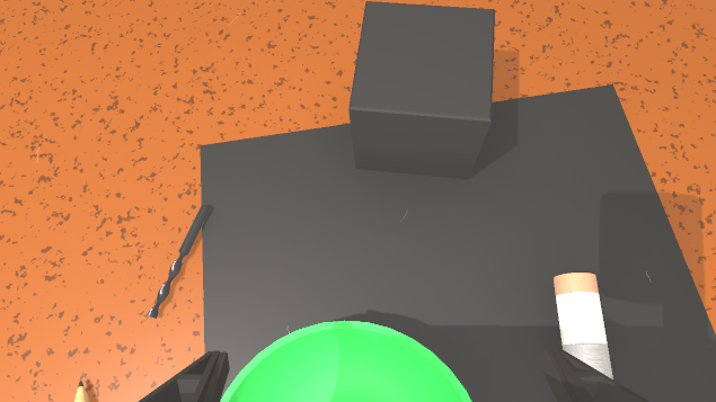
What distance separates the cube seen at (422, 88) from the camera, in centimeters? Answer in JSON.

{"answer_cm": 20.8}

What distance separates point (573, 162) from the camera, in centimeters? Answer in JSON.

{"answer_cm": 25.7}

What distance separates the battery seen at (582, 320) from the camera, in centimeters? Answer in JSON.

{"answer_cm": 21.0}

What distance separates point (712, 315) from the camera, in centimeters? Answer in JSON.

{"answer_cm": 22.7}

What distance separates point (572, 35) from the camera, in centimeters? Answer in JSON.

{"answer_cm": 29.0}

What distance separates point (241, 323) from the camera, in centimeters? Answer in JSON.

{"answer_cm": 23.4}

